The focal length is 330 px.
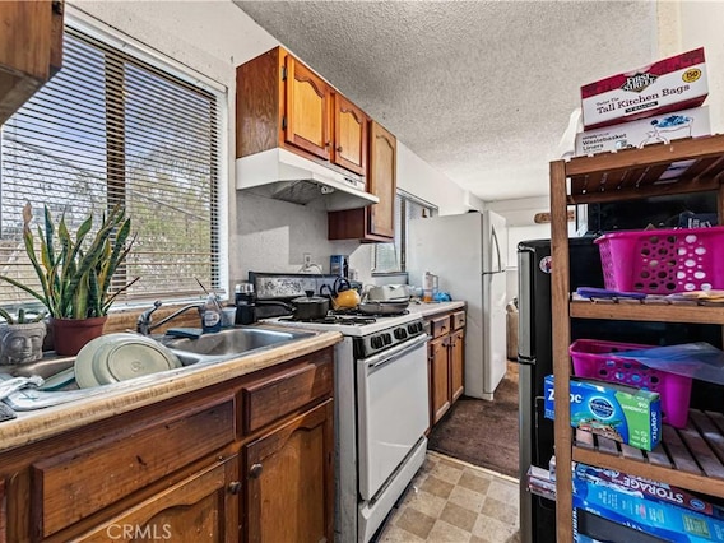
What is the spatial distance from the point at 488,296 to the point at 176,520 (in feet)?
9.36

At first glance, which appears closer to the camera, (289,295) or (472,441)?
(289,295)

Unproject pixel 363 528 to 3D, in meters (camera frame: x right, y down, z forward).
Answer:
(0.00, 1.06, 1.39)

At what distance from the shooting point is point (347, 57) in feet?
7.06

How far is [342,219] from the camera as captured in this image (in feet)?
7.95

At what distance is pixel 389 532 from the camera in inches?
60.8

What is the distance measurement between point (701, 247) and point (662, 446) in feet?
1.58

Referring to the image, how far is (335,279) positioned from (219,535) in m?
1.61

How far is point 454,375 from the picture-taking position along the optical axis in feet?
9.50

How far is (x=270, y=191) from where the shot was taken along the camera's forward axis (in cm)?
188

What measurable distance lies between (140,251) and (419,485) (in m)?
1.86

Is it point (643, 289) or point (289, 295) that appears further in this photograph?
point (289, 295)

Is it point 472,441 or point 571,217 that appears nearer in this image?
point 571,217

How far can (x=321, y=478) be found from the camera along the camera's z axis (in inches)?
51.8

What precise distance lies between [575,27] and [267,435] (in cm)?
261

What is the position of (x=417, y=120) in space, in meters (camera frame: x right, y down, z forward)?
(0.51, -1.41, 3.15)

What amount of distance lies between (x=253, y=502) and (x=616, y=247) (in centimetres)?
124

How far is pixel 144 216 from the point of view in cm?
143

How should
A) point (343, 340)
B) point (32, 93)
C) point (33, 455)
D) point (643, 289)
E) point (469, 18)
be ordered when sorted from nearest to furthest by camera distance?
1. point (32, 93)
2. point (33, 455)
3. point (643, 289)
4. point (343, 340)
5. point (469, 18)

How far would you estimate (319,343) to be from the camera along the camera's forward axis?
1267mm

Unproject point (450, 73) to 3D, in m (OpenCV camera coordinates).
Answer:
(0.62, -1.40, 2.39)

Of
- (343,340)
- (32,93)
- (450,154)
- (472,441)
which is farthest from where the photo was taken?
(450,154)

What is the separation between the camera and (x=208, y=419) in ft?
2.89
